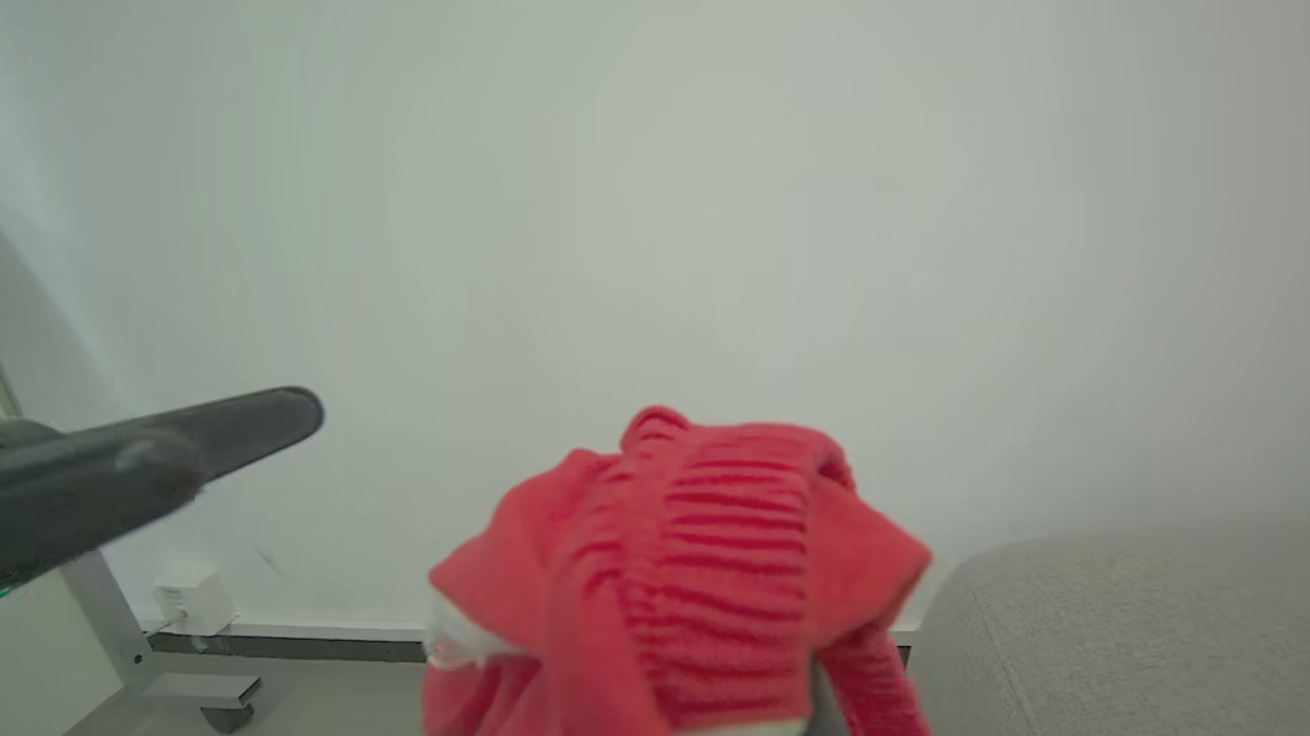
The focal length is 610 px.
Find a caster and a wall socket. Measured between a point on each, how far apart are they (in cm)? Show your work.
Caster: pixel (203, 689), depth ~ 79.5 cm
Wall socket: pixel (196, 600), depth ~ 88.1 cm
Offset in the image plane ~ 12.8 cm
Depth offset = 88.1 - 79.5 = 8.6 cm
Straight-line distance = sqrt(offset in the image plane**2 + depth offset**2) = sqrt(12.8**2 + 8.6**2) = 15.4 cm
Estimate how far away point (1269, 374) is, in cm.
60.6
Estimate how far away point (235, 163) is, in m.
0.669
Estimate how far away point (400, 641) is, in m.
0.898
